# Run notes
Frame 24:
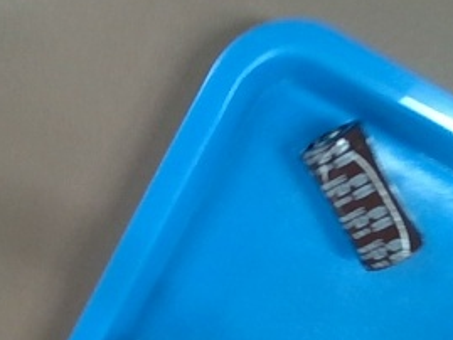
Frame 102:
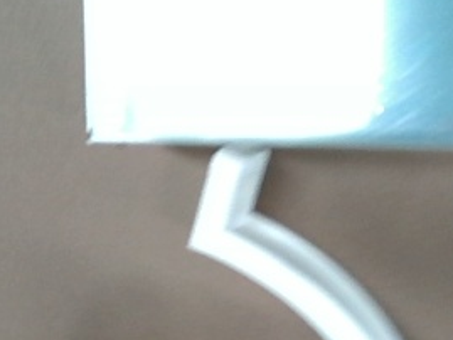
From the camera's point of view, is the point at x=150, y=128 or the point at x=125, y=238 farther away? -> The point at x=125, y=238.
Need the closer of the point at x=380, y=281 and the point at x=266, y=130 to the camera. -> The point at x=266, y=130.
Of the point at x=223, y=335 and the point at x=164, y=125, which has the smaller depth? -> The point at x=164, y=125.
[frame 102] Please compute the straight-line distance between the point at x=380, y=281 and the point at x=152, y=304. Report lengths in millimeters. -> Around 66 millimetres.
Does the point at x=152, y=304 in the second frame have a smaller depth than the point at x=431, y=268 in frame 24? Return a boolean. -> True
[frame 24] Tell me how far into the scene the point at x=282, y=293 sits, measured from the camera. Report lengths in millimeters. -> Around 314 millimetres.
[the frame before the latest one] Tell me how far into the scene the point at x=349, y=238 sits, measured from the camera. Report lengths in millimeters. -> Around 295 millimetres.
